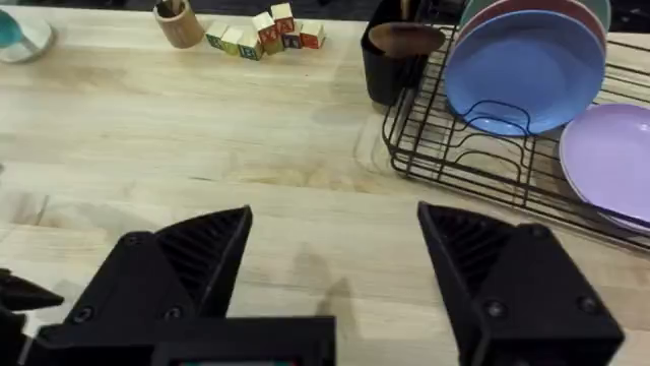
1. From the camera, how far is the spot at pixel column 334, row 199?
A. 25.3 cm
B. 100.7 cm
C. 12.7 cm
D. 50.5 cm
D
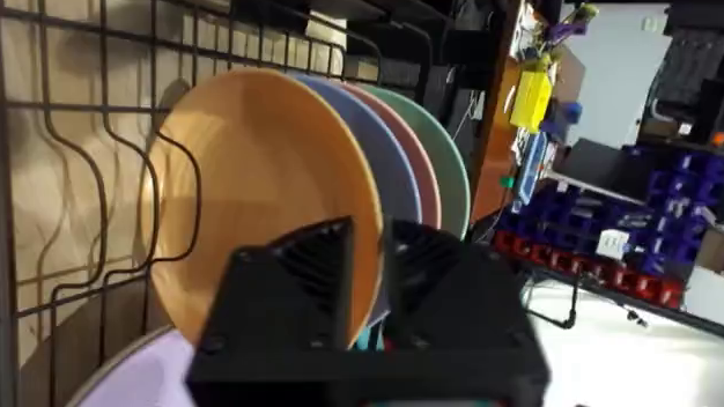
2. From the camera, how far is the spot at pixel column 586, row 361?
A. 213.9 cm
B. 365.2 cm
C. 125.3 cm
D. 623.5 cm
A
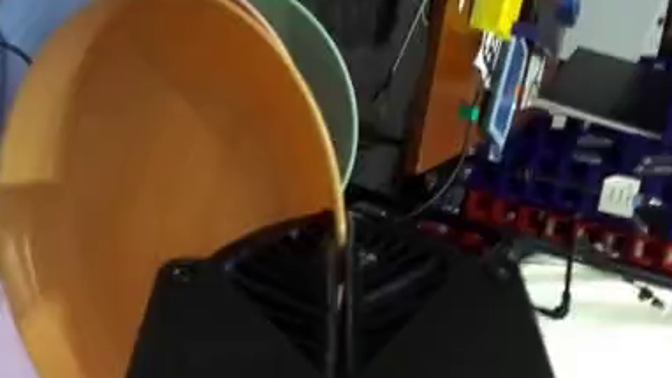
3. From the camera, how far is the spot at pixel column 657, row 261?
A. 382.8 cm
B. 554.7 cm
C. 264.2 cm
A
